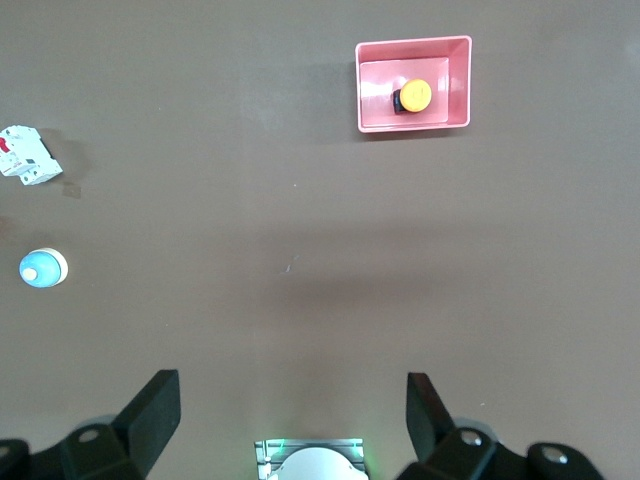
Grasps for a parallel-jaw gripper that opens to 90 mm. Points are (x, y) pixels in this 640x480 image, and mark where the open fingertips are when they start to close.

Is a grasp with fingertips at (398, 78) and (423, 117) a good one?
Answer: Yes

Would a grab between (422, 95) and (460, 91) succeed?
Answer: No

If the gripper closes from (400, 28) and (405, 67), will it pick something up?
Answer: Yes

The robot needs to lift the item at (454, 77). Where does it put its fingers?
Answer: [[412, 35], [432, 60]]

